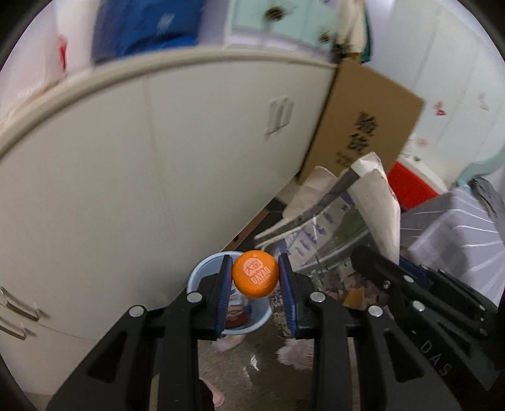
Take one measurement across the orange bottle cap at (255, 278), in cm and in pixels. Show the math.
Actual size ≈ 3.0 cm
Endpoints: (255, 249), (255, 298)
Size in pixels = 298 - 249 = 49 px
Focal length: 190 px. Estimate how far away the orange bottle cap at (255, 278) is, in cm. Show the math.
Distance = focal length × actual size / size in pixels = 190 × 3.0 / 49 = 11.6 cm
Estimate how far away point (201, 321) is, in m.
0.071
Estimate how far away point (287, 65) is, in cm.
39.2
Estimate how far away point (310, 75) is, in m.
0.534
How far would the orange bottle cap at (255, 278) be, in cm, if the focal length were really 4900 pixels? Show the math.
Distance = focal length × actual size / size in pixels = 4900 × 3.0 / 49 = 300.0 cm
